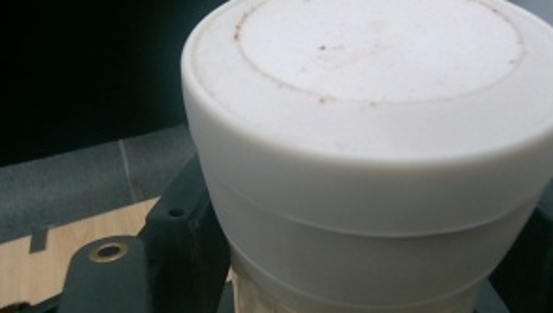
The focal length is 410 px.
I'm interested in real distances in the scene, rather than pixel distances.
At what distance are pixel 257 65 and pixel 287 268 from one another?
0.105 ft

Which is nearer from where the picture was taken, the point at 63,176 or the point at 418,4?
the point at 418,4

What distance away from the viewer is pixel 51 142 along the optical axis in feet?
4.746

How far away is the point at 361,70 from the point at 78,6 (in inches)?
51.84

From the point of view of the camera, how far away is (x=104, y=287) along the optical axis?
0.065 m

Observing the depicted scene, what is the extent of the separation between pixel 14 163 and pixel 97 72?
0.454 metres

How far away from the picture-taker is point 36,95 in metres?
1.309

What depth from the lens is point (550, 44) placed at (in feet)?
0.202

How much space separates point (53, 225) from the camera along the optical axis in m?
1.551

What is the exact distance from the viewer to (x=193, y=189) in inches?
3.33

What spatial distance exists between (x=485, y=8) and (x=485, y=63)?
0.062 ft

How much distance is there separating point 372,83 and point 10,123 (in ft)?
5.010

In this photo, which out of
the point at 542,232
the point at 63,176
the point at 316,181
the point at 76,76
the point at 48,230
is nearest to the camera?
the point at 316,181

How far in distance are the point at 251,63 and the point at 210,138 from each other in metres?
0.013

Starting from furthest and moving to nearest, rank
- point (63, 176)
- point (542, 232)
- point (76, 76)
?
point (63, 176)
point (76, 76)
point (542, 232)

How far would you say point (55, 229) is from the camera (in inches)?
25.40

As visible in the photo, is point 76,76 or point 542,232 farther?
point 76,76

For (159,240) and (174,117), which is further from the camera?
(174,117)

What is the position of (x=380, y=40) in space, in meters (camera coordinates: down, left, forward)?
(-0.019, -0.017, 0.066)

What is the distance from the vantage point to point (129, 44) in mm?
1292

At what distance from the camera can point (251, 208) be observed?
0.061 m

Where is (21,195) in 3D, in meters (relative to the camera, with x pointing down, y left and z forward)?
(0.149, 0.983, 1.689)

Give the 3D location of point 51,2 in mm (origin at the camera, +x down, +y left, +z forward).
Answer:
(-418, 605, 1156)
